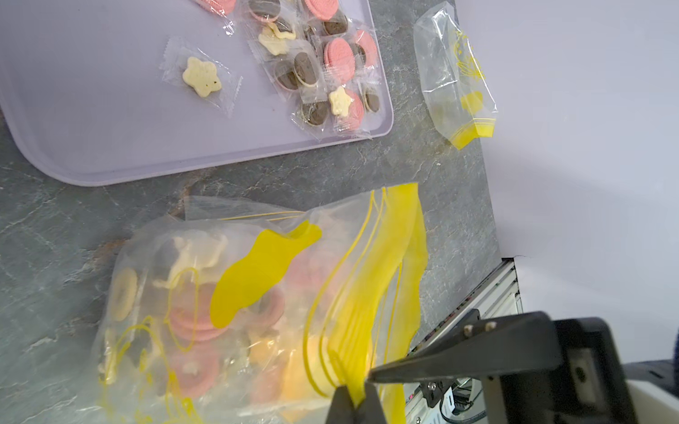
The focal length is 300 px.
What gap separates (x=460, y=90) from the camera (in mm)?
477

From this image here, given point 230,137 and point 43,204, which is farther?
point 230,137

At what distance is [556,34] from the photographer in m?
0.57

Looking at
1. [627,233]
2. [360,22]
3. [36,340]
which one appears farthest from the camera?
[627,233]

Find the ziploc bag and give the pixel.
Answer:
[239, 320]

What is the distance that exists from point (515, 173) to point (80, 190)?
708 millimetres

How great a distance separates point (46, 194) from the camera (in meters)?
0.21

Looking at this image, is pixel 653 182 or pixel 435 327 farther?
pixel 653 182

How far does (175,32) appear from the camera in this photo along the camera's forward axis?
270 millimetres

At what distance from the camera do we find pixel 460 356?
0.10 meters

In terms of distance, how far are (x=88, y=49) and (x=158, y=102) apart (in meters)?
0.05

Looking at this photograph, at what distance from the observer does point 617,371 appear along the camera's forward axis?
10.3 centimetres

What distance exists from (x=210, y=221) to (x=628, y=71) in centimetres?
68.5

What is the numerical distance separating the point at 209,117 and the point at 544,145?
0.62 m

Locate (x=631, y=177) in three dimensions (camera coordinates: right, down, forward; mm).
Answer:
(520, -56, 534)

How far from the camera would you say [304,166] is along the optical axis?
347mm

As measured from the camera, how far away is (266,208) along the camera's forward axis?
312 millimetres

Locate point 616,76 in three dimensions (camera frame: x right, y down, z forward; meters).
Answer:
(0.475, -0.217, 0.524)
